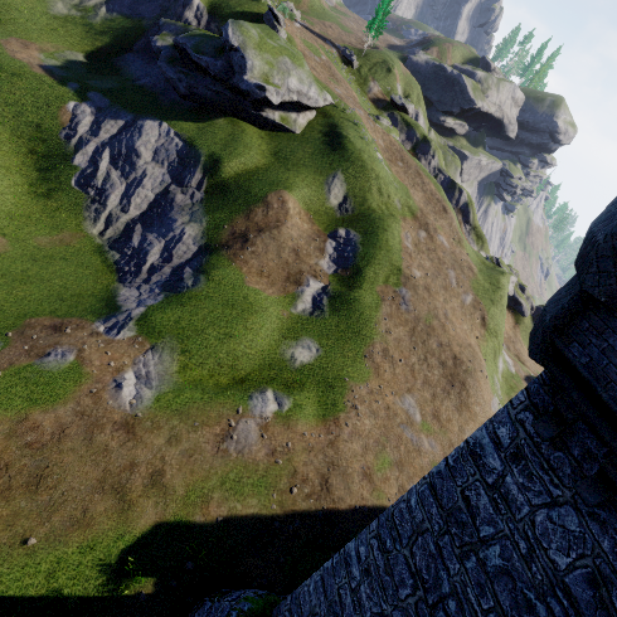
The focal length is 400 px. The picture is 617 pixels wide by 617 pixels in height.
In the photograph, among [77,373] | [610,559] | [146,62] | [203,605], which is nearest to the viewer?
[610,559]

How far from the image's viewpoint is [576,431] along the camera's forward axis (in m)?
5.79

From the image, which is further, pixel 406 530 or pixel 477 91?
pixel 477 91

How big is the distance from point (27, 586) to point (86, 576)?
1656 millimetres

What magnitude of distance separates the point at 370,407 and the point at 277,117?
29.7 metres

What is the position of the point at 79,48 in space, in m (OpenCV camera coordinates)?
(-23.40, -26.91, 42.78)

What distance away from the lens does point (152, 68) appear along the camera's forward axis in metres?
41.1

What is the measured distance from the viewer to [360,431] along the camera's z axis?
2300 cm

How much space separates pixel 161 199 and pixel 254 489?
25.7 metres

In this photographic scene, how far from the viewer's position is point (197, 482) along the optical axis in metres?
18.0

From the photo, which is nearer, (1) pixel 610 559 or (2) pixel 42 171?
(1) pixel 610 559

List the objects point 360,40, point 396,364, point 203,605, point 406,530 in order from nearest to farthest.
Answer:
1. point 406,530
2. point 203,605
3. point 396,364
4. point 360,40

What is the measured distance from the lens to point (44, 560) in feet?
47.6

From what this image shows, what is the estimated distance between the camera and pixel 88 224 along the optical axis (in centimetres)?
3315

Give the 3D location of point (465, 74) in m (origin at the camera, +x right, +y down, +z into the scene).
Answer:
(29.21, -43.34, 71.92)

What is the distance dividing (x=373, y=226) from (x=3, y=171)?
29888 millimetres

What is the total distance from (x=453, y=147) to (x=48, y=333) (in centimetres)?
7336

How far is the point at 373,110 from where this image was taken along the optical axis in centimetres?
5636

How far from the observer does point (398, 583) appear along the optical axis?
8365mm

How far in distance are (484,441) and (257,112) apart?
39.5 m

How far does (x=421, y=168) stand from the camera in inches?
1927

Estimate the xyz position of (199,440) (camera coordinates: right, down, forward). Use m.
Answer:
(-5.06, 6.19, 19.57)

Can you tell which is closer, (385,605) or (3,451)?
(385,605)
